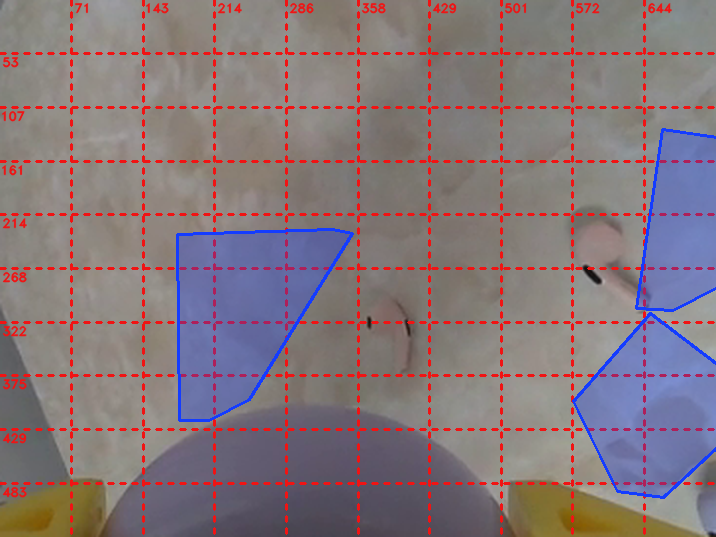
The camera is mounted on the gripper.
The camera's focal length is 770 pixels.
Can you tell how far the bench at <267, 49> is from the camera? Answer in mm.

Estimated at 355 mm.

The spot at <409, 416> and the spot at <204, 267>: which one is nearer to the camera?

the spot at <409, 416>

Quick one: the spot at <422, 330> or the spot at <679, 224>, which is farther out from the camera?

Looks like the spot at <422, 330>.

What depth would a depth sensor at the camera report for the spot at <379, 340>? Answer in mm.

349 mm, roughly.

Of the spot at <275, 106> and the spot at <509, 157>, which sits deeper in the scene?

The farther one is the spot at <275, 106>.

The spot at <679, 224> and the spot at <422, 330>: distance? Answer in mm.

Estimated: 118 mm.

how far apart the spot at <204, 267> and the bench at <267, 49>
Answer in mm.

My estimate is 135 mm.

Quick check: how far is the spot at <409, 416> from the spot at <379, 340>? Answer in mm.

Around 36 mm.

